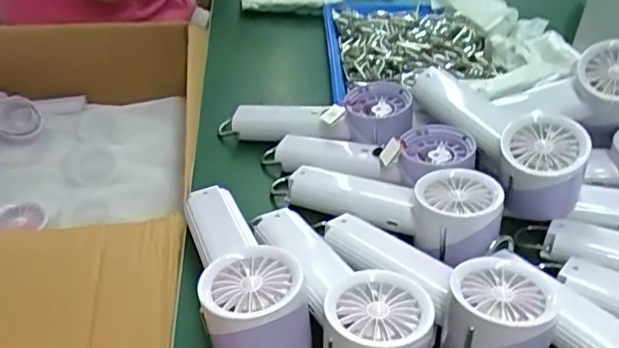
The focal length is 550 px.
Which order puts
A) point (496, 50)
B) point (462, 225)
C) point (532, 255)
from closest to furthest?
point (462, 225), point (532, 255), point (496, 50)

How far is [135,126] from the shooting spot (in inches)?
32.53

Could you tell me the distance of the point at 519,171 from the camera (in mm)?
416

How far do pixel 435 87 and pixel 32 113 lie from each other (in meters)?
0.594

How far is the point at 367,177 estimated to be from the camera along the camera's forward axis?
482 mm

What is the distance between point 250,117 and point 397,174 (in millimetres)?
161

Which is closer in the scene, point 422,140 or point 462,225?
point 462,225

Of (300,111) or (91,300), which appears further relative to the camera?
(300,111)

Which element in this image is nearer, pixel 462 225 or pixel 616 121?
pixel 462 225

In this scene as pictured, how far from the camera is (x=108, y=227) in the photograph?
1.588ft

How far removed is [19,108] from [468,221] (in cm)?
66.6

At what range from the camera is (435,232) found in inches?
15.83

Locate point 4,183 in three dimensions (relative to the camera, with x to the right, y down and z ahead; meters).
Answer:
(-0.405, 0.012, 0.733)

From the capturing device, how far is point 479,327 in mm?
317

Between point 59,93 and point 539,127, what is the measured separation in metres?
0.749

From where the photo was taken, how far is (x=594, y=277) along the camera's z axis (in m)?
0.394

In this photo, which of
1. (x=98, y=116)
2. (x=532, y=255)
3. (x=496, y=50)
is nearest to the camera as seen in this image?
(x=532, y=255)

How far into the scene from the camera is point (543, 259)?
43.3cm

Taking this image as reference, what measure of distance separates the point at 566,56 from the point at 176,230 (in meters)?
0.438

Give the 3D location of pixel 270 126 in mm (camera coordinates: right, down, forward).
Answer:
(-39, -47, 554)

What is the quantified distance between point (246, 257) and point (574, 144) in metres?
0.259

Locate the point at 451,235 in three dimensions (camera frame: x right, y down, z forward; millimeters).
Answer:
(101, 44, 393)

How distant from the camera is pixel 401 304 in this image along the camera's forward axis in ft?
1.066
